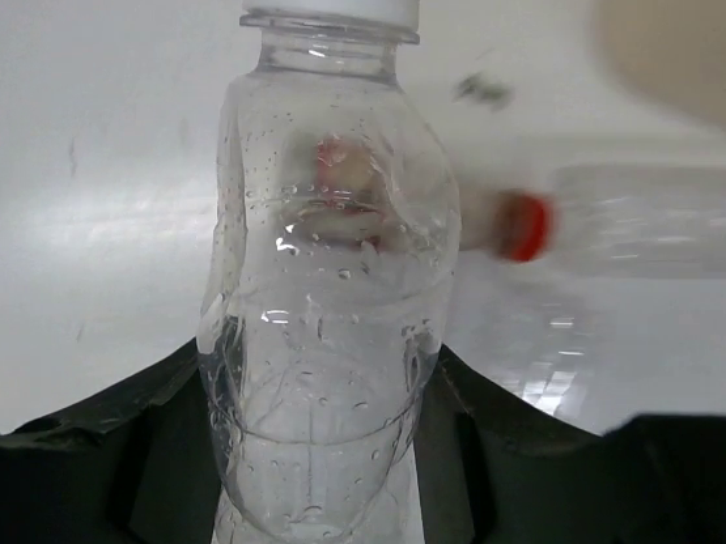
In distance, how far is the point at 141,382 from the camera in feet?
0.31

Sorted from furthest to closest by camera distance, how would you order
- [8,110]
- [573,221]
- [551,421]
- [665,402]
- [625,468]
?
[665,402]
[573,221]
[8,110]
[551,421]
[625,468]

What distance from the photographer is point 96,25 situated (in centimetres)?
28.7

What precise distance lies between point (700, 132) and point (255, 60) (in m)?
0.29

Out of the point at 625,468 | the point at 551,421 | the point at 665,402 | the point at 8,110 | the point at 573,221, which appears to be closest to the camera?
the point at 625,468

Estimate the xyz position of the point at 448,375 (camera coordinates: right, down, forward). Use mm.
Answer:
(17, 20, 101)

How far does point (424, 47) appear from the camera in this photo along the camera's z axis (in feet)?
1.02

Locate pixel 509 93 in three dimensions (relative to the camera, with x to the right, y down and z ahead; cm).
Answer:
(9.1, -11.1, 32.2)

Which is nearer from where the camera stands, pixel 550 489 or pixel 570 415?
pixel 550 489

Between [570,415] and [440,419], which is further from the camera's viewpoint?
[570,415]

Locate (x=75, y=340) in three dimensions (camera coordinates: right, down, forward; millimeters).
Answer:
(-175, 42, 304)

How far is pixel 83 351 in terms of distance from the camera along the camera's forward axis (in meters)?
0.30

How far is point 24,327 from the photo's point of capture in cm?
29.9

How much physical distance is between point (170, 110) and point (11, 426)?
0.22m

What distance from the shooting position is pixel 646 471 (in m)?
0.04

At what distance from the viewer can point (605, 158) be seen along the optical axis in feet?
1.10

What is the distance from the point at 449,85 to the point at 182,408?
10.85 inches

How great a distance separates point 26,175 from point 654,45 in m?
0.39

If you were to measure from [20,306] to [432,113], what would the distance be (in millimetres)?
275

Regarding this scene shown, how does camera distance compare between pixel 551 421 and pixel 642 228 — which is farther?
pixel 642 228

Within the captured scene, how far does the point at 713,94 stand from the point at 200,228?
1.110 feet

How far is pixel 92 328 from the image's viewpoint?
0.30 meters

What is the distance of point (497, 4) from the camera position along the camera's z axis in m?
0.32
